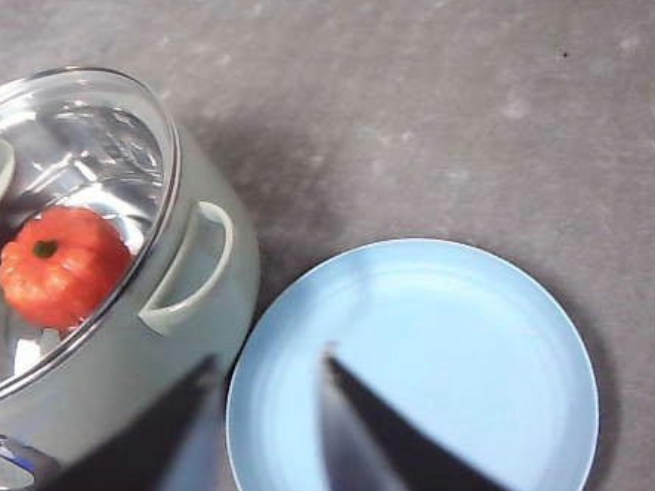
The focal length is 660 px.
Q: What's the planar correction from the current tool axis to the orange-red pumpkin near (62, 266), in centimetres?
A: Left 12.3 centimetres, then down 8.5 centimetres
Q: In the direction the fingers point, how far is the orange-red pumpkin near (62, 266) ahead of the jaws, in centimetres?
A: About 25.0 centimetres
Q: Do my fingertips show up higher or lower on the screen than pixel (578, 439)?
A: Higher
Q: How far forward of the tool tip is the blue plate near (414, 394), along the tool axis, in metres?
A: About 0.209 metres
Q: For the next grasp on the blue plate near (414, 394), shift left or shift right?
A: Right
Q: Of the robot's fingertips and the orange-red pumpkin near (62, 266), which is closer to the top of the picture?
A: The orange-red pumpkin near (62, 266)
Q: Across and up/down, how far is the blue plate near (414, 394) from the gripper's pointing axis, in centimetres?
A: Right 8.3 centimetres, then down 14.7 centimetres
